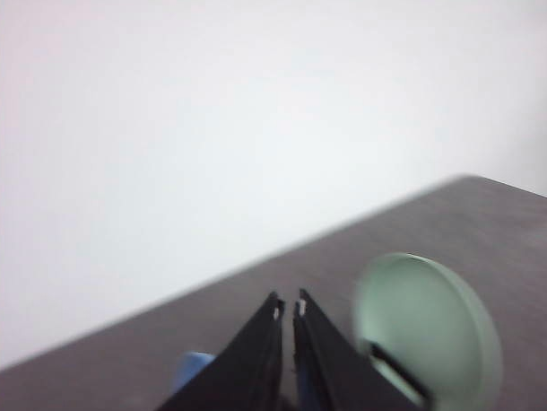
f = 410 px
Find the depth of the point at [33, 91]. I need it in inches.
23.2 in.
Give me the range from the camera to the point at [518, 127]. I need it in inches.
45.2 in.
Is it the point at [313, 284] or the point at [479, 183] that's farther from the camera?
The point at [479, 183].
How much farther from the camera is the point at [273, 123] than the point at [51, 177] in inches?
5.5 in.
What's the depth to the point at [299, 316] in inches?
4.1 in.
